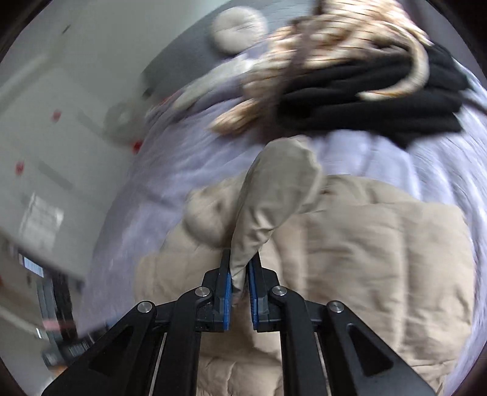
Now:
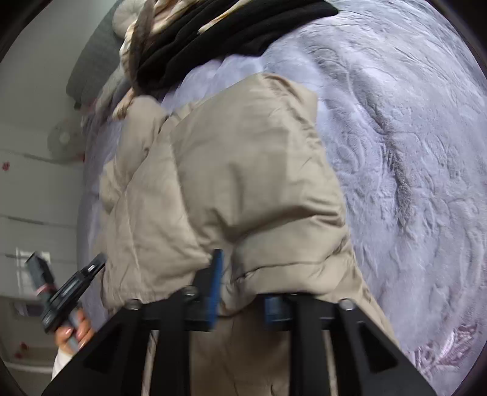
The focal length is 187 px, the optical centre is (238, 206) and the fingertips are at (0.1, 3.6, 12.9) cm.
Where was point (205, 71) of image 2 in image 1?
[358, 141]
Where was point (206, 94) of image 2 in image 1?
[367, 173]
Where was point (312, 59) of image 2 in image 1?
[449, 181]
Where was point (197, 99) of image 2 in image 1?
[356, 169]
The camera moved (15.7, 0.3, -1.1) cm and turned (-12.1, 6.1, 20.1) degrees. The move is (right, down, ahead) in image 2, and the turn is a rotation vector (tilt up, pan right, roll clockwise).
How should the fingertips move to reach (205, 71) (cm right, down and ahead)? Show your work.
Same point in image 1: (358, 141)
Lens distortion: too large to triangulate
Depth ~ 22.6 cm
Right of the camera ~ -5.0 cm
Down from the camera ~ -20.5 cm
Offset = (right, down, depth) - fingertips = (-5.0, -20.5, 22.6) - (0.1, 3.6, 12.9) = (-5.1, -24.1, 9.7) cm
Between the fingers? no
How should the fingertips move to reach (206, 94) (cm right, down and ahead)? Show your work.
Same point in image 1: (367, 173)
Lens distortion: too large to triangulate
Depth ~ 21.1 cm
Right of the camera ~ -4.1 cm
Down from the camera ~ -14.6 cm
Offset = (right, down, depth) - fingertips = (-4.1, -14.6, 21.1) - (0.1, 3.6, 12.9) = (-4.2, -18.2, 8.2) cm
Between the fingers? no
